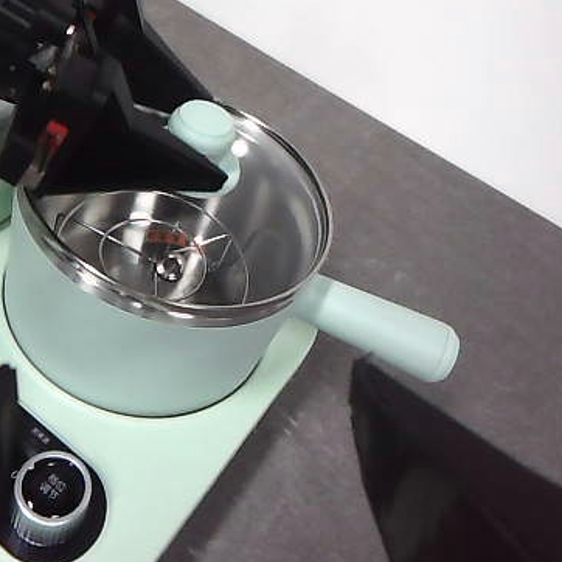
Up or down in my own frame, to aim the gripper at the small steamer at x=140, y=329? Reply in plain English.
To aim directly at the small steamer at x=140, y=329, the end effector must shift, in its own frame, down.

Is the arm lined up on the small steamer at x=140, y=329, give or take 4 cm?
no

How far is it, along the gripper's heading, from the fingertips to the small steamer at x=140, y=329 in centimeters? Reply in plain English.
The fingertips would come level with the small steamer at x=140, y=329 after a forward move of 15.8 cm.

